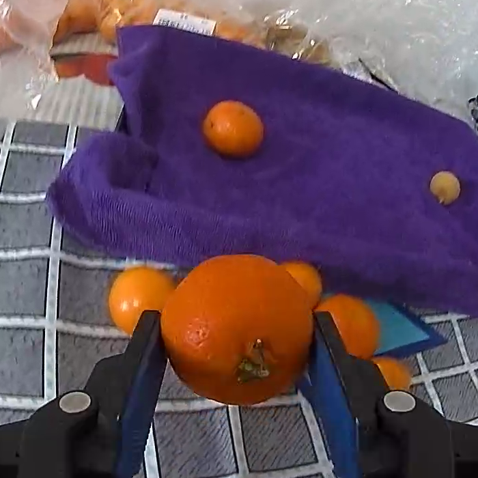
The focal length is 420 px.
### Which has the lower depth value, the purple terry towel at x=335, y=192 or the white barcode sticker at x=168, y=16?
The nearer one is the purple terry towel.

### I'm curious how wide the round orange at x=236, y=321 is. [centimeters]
roughly 3.8 centimeters

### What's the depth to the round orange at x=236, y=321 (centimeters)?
Looks like 9.6 centimeters.

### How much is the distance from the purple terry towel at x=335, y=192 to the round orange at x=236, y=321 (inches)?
Looks like 8.6 inches.

